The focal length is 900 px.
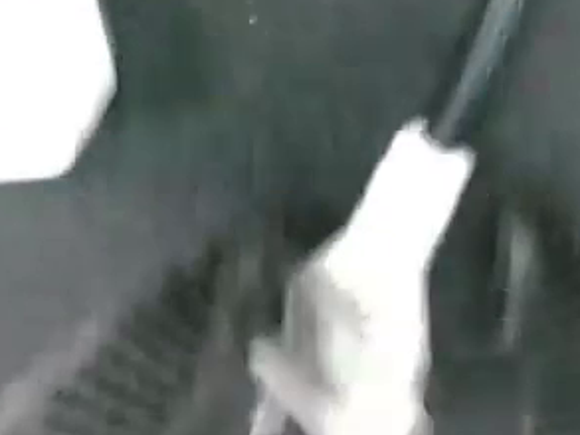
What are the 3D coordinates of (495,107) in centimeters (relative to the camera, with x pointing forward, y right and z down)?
(10.4, 2.4, -1.3)

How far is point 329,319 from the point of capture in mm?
115

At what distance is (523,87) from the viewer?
0.336 ft

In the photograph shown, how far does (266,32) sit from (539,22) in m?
0.031

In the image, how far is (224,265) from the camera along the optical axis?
0.113 metres

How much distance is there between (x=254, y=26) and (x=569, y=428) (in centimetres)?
5.4

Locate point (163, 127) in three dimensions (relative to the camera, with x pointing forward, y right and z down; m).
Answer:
(0.111, -0.015, -0.011)

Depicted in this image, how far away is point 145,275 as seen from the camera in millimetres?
124

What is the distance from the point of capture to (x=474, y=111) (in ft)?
0.343

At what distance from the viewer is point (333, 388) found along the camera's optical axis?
0.117 meters

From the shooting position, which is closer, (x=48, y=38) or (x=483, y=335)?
(x=48, y=38)

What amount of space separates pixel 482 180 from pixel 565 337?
0.87 inches

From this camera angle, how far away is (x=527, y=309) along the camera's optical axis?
0.330 feet

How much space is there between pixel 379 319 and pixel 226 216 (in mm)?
23

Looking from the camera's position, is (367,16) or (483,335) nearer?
(367,16)

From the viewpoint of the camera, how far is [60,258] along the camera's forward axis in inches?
4.88

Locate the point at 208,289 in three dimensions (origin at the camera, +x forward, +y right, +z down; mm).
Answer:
(109, -10, 8)

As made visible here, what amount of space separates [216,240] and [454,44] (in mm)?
40

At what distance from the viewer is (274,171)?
4.43 inches
